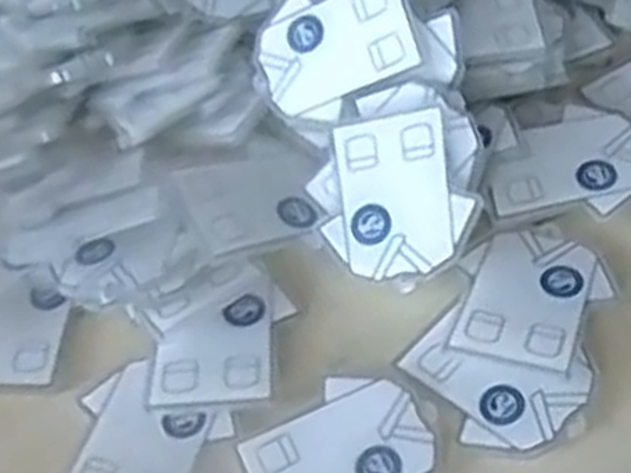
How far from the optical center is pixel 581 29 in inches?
14.56

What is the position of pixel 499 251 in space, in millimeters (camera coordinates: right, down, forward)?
(55, 4, 324)

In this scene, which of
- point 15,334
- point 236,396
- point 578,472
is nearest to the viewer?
point 578,472

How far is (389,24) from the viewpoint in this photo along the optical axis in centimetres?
34.6

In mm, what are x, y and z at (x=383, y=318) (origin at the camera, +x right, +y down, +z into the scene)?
(20, 24, 321)

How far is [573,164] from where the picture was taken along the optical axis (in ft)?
1.098

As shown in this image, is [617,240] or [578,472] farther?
[617,240]

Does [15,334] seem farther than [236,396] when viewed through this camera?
Yes

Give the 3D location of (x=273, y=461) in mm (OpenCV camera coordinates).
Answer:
(-11, 61, 297)

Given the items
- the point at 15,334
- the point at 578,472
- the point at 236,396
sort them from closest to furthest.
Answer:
the point at 578,472 < the point at 236,396 < the point at 15,334

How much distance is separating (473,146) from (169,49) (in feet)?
0.392

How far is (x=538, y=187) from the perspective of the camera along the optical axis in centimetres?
33.3

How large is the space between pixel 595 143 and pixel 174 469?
16.1 cm

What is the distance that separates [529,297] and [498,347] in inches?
0.81

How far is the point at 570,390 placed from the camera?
0.961ft

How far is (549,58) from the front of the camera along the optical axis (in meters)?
0.349

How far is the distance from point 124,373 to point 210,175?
66 millimetres

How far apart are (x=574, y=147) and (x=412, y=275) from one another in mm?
68

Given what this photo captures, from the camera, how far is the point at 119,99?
0.374m

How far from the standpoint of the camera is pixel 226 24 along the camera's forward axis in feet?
1.289

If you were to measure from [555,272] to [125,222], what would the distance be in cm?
12.9

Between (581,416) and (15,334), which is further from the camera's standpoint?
(15,334)

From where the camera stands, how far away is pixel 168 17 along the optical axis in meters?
0.399
